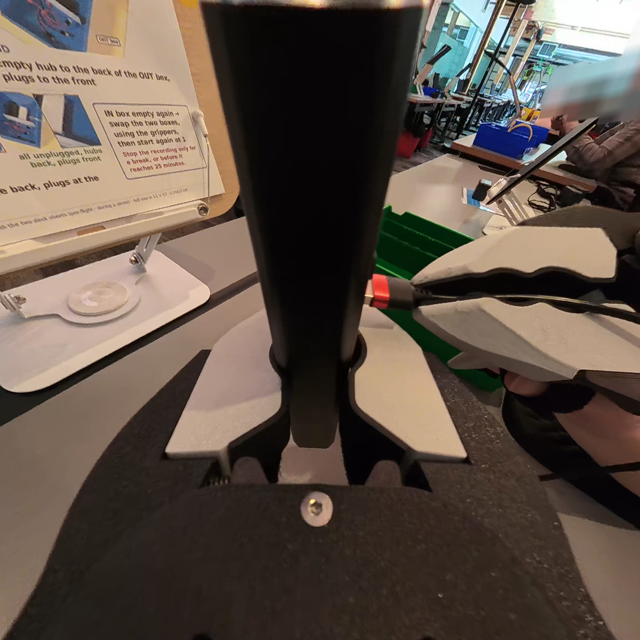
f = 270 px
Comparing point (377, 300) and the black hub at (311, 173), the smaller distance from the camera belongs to the black hub at (311, 173).
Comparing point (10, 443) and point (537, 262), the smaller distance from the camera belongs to point (537, 262).
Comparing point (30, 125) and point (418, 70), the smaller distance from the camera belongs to point (30, 125).
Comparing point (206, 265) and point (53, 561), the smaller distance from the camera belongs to point (53, 561).
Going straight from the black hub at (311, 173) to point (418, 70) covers 556 cm.
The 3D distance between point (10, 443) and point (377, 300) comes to 33 cm.
